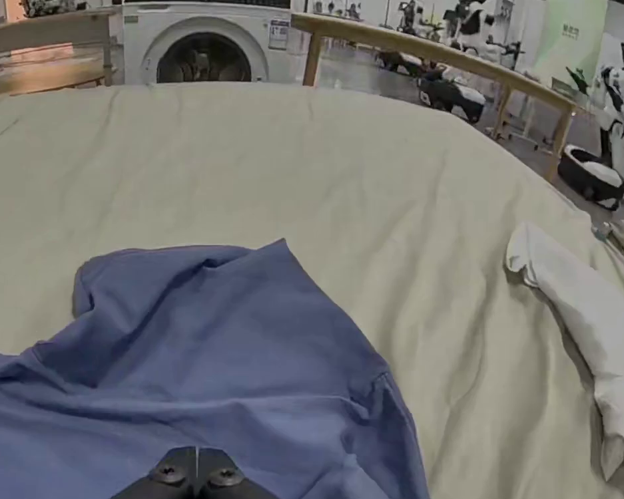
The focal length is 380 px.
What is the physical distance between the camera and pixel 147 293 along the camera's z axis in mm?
216

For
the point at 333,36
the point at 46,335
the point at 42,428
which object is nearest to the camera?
the point at 42,428

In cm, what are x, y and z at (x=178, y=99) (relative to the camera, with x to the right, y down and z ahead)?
(-22.8, -28.2, 63.5)

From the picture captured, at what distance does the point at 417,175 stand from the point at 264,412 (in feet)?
1.396

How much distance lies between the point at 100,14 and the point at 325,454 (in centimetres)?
151.7

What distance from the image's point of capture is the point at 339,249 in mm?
342

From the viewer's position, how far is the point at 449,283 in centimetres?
33.9

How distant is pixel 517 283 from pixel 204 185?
343 mm

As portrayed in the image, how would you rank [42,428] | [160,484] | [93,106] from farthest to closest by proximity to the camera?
[93,106], [42,428], [160,484]

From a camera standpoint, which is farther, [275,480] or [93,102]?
[93,102]

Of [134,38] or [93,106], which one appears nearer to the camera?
[93,106]

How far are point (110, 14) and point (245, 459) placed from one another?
1.524m

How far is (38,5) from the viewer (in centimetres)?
102.8

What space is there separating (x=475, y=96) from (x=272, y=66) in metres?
3.327

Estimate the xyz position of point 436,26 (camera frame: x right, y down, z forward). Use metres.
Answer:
(2.355, -3.722, 5.724)

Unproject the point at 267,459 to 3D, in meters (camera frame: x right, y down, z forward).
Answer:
(-0.017, 0.103, 0.167)

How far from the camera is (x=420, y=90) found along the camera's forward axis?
4.141m

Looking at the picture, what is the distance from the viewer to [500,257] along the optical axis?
0.401 metres

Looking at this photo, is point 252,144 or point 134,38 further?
point 134,38

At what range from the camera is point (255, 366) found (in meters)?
0.216

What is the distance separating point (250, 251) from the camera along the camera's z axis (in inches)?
11.02

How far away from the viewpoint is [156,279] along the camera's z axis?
22.5cm

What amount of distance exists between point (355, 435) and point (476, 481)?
89mm
